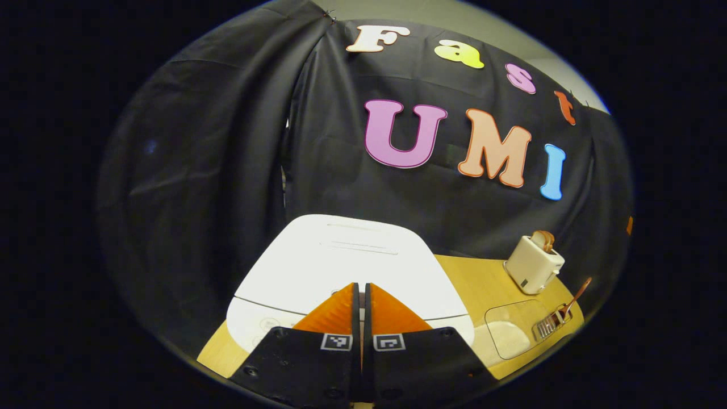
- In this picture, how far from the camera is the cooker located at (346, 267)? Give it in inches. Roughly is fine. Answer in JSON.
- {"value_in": 7}
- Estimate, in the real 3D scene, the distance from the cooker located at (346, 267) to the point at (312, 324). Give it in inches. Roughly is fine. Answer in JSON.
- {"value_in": 4}
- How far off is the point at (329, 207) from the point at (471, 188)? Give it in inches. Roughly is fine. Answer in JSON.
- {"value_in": 22}
